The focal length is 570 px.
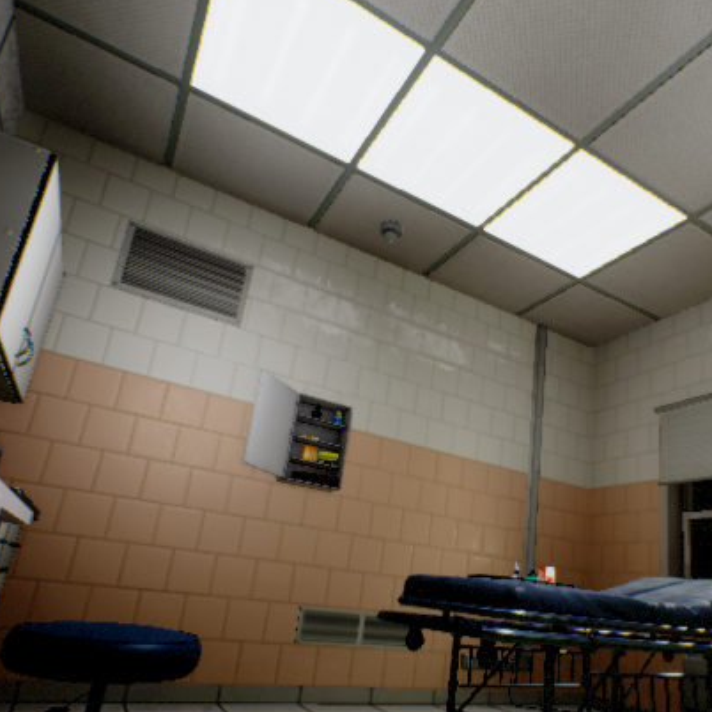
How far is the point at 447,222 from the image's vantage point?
4.15m

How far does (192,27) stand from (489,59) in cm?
148

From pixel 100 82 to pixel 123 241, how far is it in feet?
2.83

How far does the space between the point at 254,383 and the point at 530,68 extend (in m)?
2.47

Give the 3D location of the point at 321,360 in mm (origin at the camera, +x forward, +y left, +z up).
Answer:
(4234, 228, -56)

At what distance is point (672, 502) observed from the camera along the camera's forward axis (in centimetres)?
412

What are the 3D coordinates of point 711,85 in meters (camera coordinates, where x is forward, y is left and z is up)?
(2.80, -1.77, 1.32)

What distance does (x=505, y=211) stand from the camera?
3937 millimetres

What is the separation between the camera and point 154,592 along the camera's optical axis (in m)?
3.33

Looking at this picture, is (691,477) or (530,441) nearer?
(691,477)

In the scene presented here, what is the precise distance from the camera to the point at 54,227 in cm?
295

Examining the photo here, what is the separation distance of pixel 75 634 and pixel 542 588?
1.52 m

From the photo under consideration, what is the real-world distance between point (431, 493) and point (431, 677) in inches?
52.7

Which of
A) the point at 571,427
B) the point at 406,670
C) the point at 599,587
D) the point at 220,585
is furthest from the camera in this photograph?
the point at 571,427

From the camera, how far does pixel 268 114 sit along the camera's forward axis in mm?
3582

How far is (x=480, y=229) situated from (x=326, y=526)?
7.82 ft

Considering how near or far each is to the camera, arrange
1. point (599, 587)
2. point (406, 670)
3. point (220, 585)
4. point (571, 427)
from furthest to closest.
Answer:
1. point (571, 427)
2. point (599, 587)
3. point (406, 670)
4. point (220, 585)

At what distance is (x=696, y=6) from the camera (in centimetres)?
250

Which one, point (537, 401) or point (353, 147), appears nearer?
point (353, 147)

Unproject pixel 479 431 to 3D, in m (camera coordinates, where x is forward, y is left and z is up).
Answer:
(4.62, -1.04, -0.64)

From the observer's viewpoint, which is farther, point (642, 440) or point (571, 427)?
point (571, 427)

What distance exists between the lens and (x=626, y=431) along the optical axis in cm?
475

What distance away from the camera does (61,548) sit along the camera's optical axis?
3.24 metres
